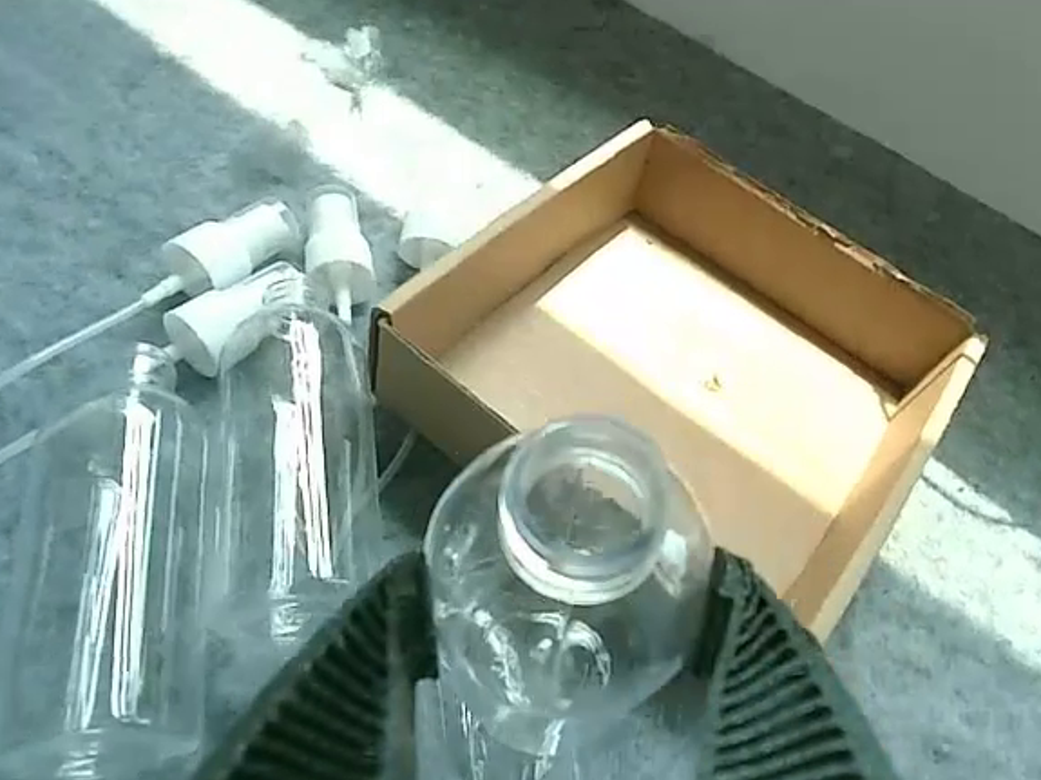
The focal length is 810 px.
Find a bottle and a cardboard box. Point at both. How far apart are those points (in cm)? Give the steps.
Bottle: at (100, 641), depth ≈ 19.7 cm
Cardboard box: at (659, 294), depth ≈ 29.9 cm
Gap in the image plane ≈ 17.5 cm
Depth gap = 29.9 − 19.7 = 10.2 cm
Distance = √(gap in the image plane² + depth gap²) = √(17.5² + 10.2²) = 20.3 cm
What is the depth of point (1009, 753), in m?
0.236
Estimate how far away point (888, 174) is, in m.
0.377
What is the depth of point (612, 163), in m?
0.283
